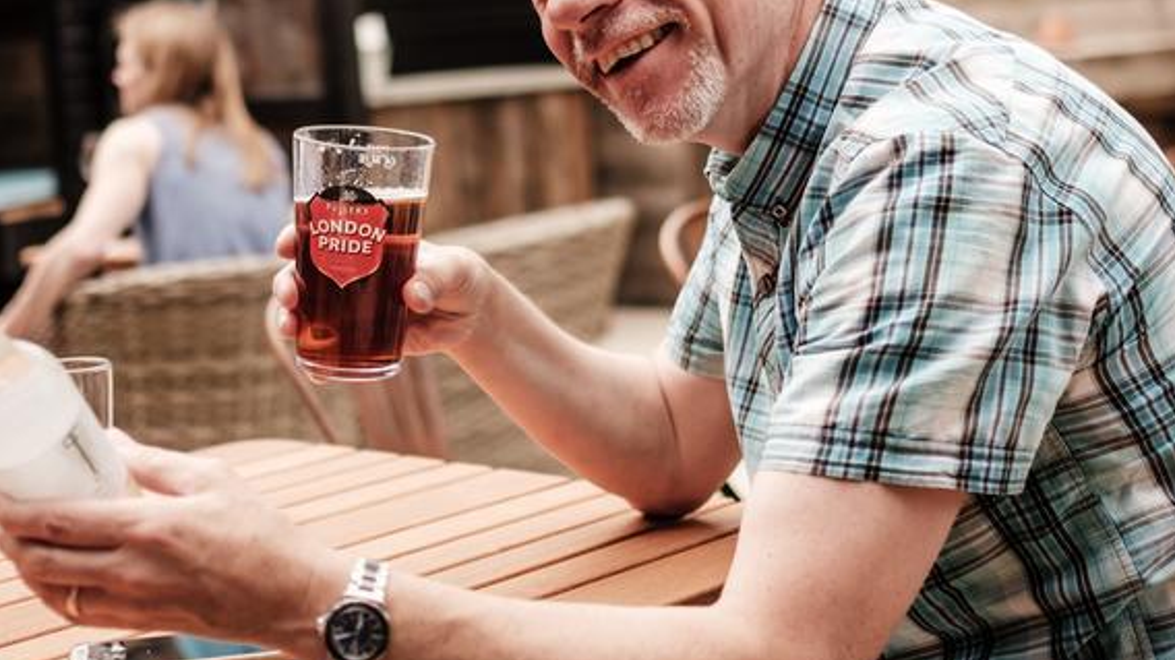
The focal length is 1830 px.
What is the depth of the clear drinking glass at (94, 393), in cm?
144.9
